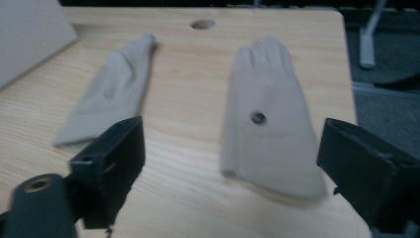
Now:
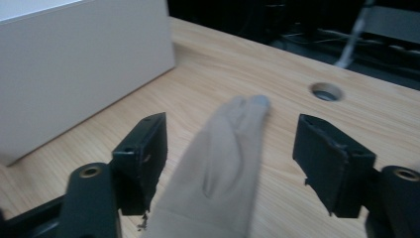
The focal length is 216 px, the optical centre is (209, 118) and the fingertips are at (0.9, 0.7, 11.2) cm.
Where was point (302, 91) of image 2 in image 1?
[184, 28]
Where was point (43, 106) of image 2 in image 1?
out of view
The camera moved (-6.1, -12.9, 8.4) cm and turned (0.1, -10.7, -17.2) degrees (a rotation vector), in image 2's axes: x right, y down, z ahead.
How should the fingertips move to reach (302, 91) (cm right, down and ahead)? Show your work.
Same point in image 1: (184, 28)
Lens distortion: small
Corrected for the turn = (184, 28) rotated by (-0.1, 10.7, 17.2) degrees = (252, 30)
Parallax in y = 30 − 91 = -61 px
Pixels from centre = 30 − 118 = -88 px
Depth = (focal length × move down − pixels from centre × move ahead) ÷ parallax = (216 × (-12.9) − (-88) × 8.4) ÷ (-61) = (-2786.4 − (-739.2)) ÷ (-61) = -2047.2 ÷ (-61) = 33.6 cm
Right of the camera = (x − centre x) × depth ÷ focal length = (302 − 209) × 33.6 ÷ 216 = 14.5 cm
Down from the camera = (y − centre y) × depth ÷ focal length = (91 − 118) × 33.6 ÷ 216 = -4.2 cm
Offset = (right, down, depth) − fingertips = (14.5, -4.2, 33.6) − (0.9, 0.7, 11.2) = (13.6, -4.9, 22.4) cm
Between the fingers? no
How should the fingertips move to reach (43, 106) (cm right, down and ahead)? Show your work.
Same point in image 1: out of view, so can't triangulate
Depth ≈ 25.4 cm
Right of the camera ≈ -19.8 cm
Down from the camera ≈ -1.4 cm
Offset = (right, down, depth) − fingertips = (-19.8, -1.4, 25.4) − (0.9, 0.7, 11.2) = (-20.7, -2.1, 14.2) cm
Between the fingers? no
